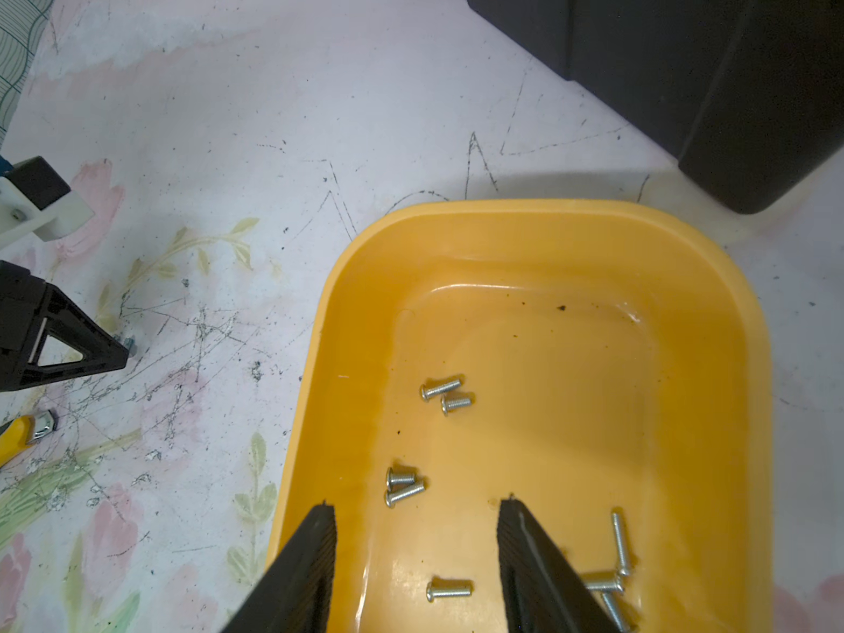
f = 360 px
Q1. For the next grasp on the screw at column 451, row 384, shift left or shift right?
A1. right

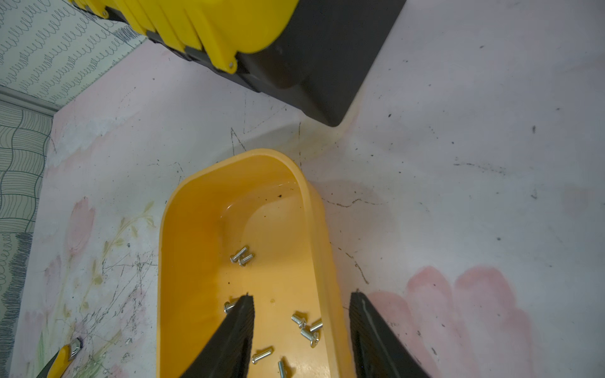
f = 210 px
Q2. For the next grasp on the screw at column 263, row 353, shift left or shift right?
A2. left

